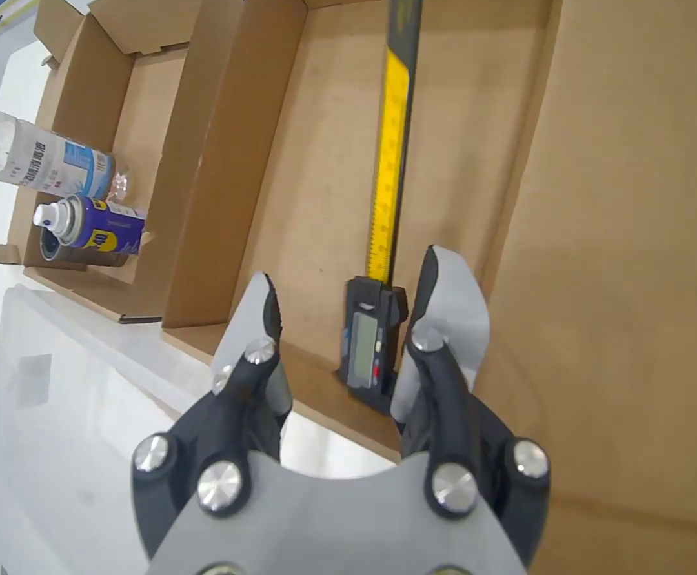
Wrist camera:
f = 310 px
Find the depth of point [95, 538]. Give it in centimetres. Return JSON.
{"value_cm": 24.9}
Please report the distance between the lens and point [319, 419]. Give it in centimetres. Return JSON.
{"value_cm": 17.5}
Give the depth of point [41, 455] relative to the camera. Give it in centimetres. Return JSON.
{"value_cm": 31.1}
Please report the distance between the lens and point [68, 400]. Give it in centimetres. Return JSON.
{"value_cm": 34.4}
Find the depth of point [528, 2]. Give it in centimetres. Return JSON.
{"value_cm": 19.7}
